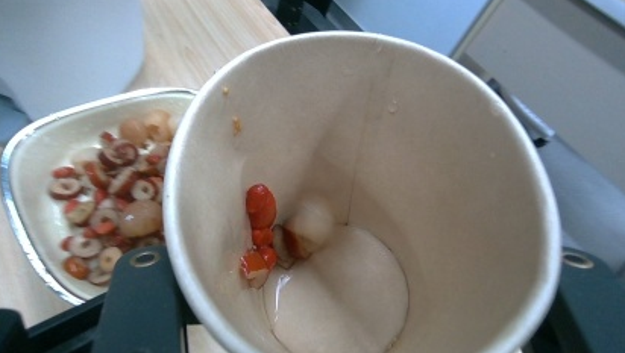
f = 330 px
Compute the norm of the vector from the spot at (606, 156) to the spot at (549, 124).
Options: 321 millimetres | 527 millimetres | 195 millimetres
195 millimetres
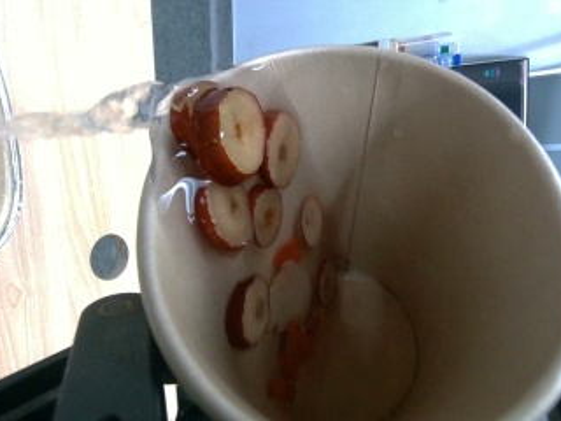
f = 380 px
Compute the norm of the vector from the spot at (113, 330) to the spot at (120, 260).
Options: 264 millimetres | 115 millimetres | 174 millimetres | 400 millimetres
400 millimetres
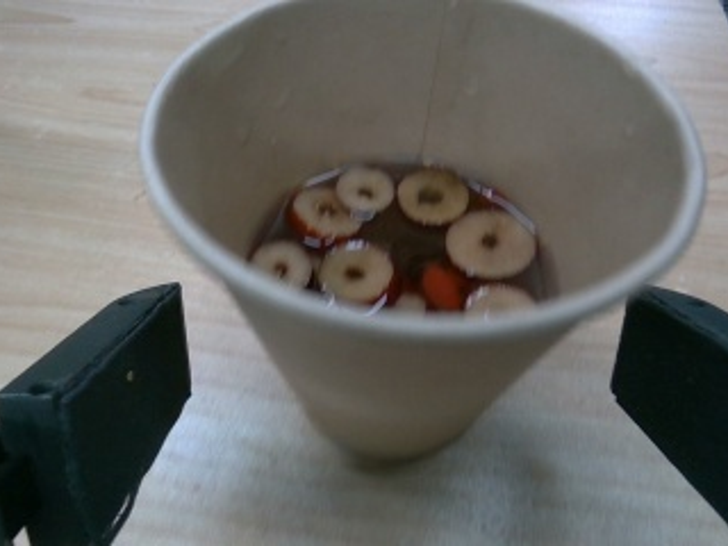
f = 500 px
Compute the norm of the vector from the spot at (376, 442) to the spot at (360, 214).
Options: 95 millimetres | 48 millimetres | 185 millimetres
48 millimetres
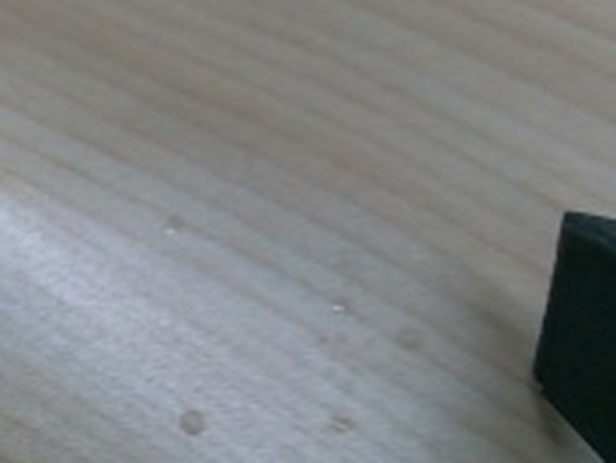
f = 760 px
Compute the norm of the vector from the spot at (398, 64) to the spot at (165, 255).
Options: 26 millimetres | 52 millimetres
52 millimetres
